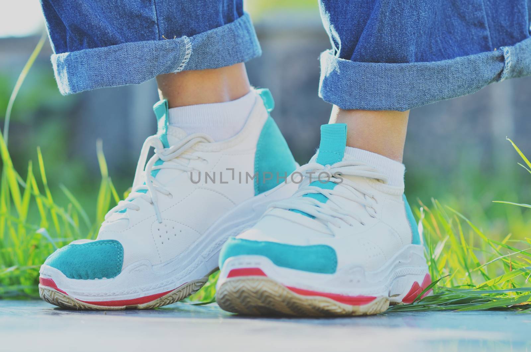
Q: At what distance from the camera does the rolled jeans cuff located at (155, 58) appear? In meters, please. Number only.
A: 0.693
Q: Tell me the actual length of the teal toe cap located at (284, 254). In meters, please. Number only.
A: 0.084
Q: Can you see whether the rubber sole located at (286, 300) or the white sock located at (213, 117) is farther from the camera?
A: white sock
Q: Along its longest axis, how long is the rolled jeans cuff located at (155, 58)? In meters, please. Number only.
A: 0.173
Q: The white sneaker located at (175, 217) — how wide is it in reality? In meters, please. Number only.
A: 0.109
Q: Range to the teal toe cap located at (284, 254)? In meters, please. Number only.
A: 0.602
